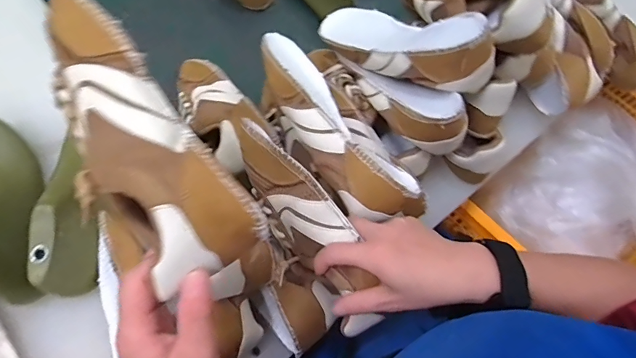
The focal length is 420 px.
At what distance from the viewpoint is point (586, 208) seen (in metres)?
0.650

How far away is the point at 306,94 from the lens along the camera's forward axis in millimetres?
399

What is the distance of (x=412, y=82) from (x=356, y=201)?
0.525 feet

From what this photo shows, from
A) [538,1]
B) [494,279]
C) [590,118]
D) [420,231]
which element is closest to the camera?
[494,279]

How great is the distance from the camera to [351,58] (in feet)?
1.616

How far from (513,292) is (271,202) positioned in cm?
22.5

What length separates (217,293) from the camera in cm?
41.7

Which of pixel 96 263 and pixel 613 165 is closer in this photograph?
pixel 96 263

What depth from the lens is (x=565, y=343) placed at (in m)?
0.241

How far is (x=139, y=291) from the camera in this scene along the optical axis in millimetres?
268

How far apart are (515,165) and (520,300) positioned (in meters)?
0.544

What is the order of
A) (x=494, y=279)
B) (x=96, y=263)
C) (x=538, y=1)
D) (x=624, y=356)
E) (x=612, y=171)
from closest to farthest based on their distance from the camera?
1. (x=624, y=356)
2. (x=494, y=279)
3. (x=538, y=1)
4. (x=96, y=263)
5. (x=612, y=171)

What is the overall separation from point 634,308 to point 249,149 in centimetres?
34.1

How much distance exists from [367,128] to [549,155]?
0.397 metres

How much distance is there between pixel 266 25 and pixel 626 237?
708 mm

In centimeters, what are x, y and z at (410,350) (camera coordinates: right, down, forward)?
(6.9, 12.7, 31.0)

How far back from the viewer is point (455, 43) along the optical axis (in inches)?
14.99

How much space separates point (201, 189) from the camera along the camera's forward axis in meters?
0.261

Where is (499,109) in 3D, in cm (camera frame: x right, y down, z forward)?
(21.0, -8.1, 46.3)

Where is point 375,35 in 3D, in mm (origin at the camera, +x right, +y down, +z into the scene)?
(67, -166, 471)

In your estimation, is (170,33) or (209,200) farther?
(170,33)

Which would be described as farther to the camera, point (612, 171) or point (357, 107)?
point (612, 171)

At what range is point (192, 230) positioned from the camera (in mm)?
260
